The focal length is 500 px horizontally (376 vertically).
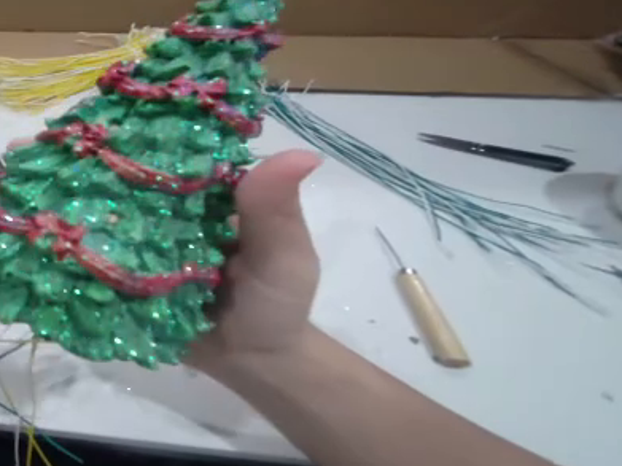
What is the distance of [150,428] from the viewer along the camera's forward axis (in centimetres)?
26.0

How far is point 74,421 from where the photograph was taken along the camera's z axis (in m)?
0.246

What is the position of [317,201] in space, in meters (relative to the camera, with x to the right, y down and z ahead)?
(0.007, -0.030, 0.445)

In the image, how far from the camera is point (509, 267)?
1.467 ft

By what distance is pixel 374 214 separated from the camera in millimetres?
447

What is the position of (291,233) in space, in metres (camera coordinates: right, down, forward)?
(-0.004, 0.001, 0.175)

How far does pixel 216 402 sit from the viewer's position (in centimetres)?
28.2

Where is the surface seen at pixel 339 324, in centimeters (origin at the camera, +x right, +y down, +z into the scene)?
(1.3, 6.7, 36.0)

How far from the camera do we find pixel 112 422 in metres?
0.254

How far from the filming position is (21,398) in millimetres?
218

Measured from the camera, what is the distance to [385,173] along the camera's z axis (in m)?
0.488

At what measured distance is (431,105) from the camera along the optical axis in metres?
0.620
